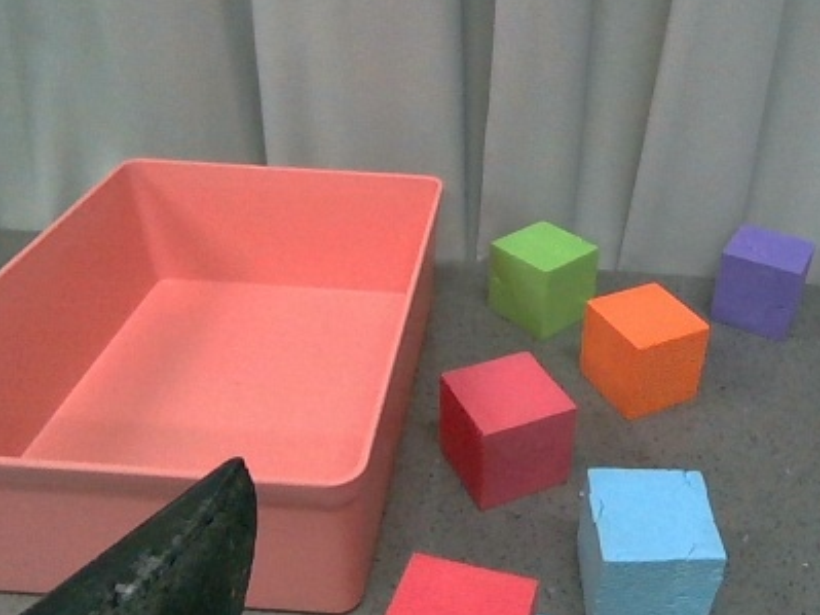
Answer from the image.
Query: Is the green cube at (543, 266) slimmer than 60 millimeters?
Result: no
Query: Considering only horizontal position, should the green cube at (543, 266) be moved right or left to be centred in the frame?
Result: left
